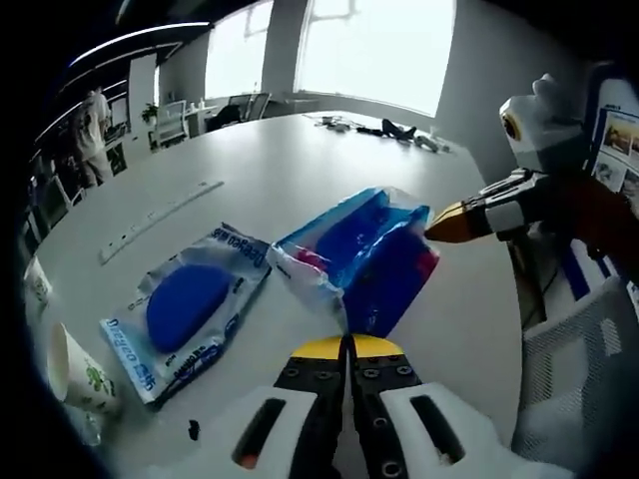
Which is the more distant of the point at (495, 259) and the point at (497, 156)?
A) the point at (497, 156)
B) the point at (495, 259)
A)
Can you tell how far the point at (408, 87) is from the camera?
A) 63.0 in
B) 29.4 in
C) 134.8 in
A)
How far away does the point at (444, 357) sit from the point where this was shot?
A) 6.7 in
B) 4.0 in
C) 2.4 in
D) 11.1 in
A)
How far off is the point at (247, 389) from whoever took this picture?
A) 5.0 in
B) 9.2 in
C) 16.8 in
A)
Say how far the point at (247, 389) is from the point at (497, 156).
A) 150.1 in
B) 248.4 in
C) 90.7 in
C)
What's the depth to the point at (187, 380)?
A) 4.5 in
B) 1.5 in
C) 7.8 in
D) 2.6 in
A)
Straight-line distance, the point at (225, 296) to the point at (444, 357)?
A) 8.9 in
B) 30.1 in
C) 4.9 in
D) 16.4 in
A)
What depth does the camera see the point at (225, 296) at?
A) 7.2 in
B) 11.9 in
A)
